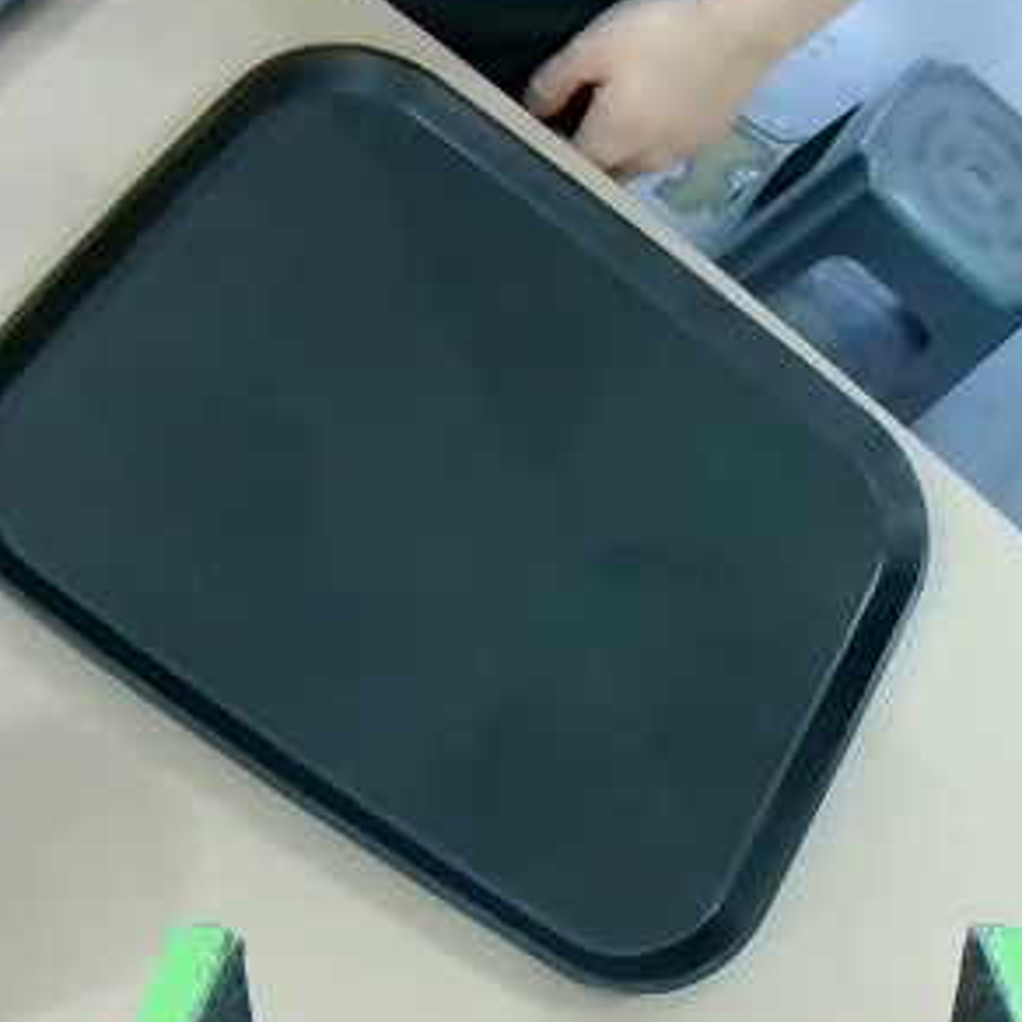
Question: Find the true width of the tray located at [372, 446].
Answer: Somewhere near 0.345 m.

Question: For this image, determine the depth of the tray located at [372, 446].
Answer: About 0.450 m from the camera.

